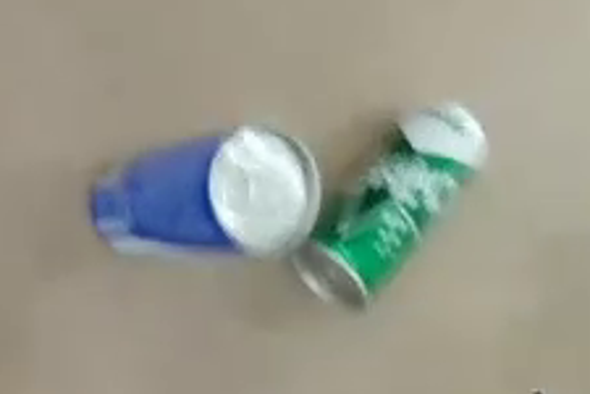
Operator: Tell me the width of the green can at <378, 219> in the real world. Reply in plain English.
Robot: Side to side, the width of the green can at <378, 219> is about 4.6 centimetres.
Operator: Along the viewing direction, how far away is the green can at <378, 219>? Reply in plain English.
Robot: The distance from the camera to the green can at <378, 219> is 51.8 centimetres.
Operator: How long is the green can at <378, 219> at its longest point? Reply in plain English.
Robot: At full length, the green can at <378, 219> measures close to 14.2 centimetres.
